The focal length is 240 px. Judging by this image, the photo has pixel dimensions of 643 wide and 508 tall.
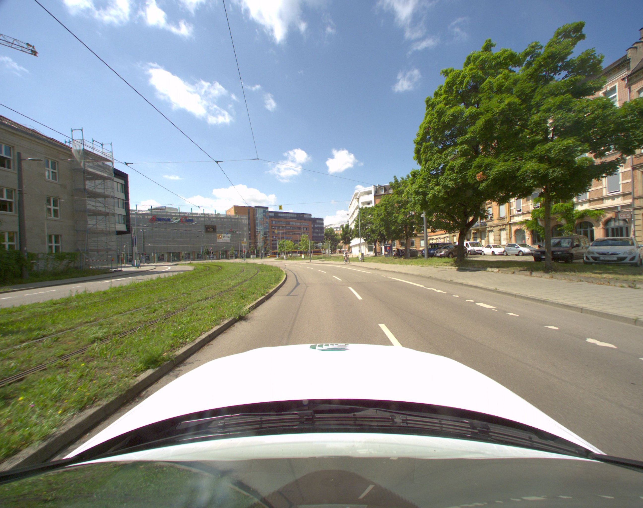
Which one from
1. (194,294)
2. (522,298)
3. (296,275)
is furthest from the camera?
(296,275)

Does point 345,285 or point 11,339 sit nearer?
point 11,339

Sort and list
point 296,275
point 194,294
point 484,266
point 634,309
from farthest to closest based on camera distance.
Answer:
1. point 296,275
2. point 484,266
3. point 194,294
4. point 634,309

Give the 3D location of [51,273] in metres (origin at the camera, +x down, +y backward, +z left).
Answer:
(1.58, -18.74, 21.40)

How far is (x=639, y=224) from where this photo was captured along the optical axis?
65.3 ft

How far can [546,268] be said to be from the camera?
10976mm

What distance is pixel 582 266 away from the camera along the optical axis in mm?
11358

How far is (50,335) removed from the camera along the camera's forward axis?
4.59 metres

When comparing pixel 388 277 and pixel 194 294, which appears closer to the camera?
pixel 194 294

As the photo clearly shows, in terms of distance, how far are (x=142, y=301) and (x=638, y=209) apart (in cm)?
3439

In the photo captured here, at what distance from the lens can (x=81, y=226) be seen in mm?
24149

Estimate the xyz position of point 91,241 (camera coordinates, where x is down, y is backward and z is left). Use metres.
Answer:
(-1.15, -24.55, 23.96)

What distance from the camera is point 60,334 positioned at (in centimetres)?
476

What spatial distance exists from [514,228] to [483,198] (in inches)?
921

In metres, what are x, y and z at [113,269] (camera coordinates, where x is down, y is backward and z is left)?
(1.83, -26.75, 23.57)

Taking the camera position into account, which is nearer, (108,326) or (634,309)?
(108,326)

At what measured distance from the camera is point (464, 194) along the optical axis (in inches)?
561

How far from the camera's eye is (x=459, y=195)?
45.1ft

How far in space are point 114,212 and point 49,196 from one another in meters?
5.18

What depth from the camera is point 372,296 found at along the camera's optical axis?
8729 millimetres

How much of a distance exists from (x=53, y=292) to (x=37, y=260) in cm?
932

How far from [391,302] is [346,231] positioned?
108ft

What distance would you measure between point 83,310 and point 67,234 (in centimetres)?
2557
